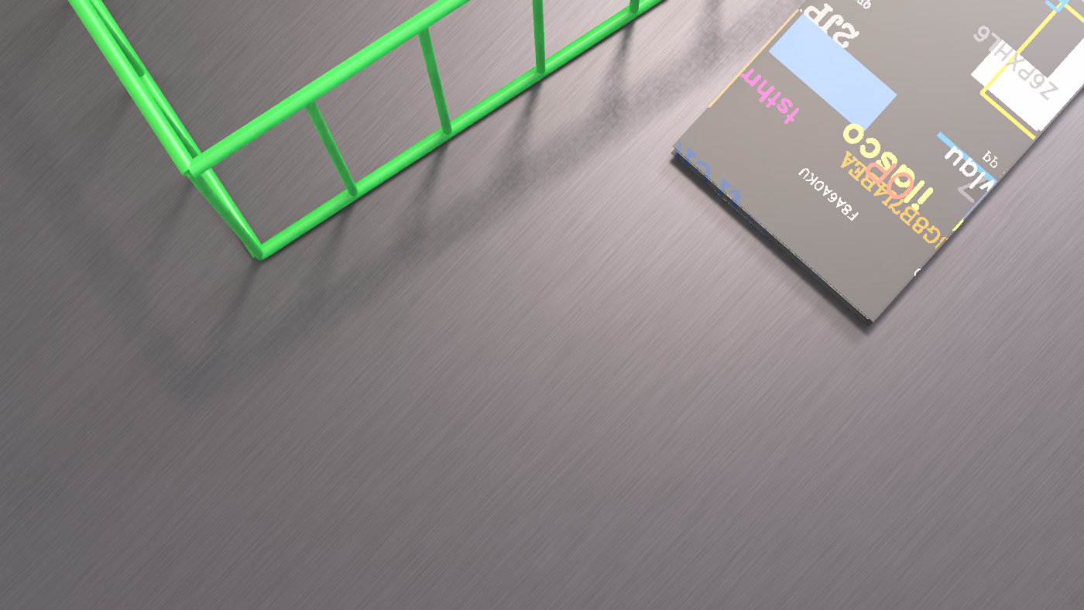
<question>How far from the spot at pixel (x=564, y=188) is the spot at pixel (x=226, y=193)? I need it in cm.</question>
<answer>15.4 cm</answer>
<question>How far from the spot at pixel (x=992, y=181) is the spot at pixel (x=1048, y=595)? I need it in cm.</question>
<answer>18.6 cm</answer>
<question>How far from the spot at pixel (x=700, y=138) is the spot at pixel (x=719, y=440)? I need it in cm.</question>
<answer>13.6 cm</answer>
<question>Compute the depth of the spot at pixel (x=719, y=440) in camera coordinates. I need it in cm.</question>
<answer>100.6 cm</answer>
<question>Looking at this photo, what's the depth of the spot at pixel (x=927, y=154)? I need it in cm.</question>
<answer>100.8 cm</answer>
